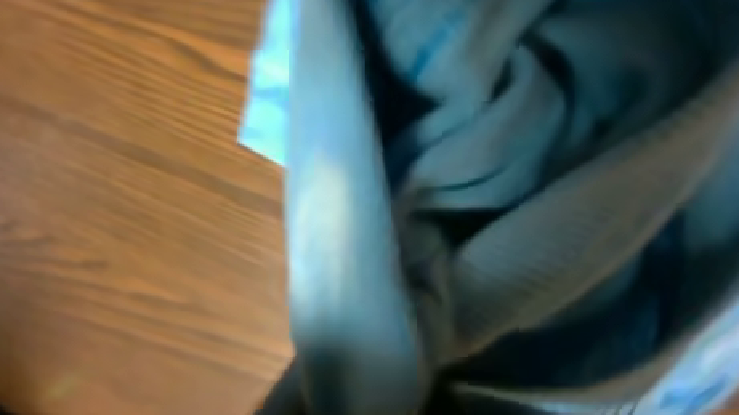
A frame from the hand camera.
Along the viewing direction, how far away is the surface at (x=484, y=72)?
About 19.0 centimeters.
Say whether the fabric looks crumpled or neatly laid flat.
crumpled
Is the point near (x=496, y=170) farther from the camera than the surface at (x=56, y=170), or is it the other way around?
The surface at (x=56, y=170).
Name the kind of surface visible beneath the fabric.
a brown wood-grain surface
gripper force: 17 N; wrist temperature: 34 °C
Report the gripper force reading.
The gripper force is 17 N.
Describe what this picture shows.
A blurry close-up shows bunched bluish-grey fabric over a brown wood-grain surface, with lighter blue and white material at its edges.
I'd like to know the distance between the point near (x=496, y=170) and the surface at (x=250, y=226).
About 15.3 centimeters.
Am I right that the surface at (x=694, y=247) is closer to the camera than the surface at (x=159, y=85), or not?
Yes.
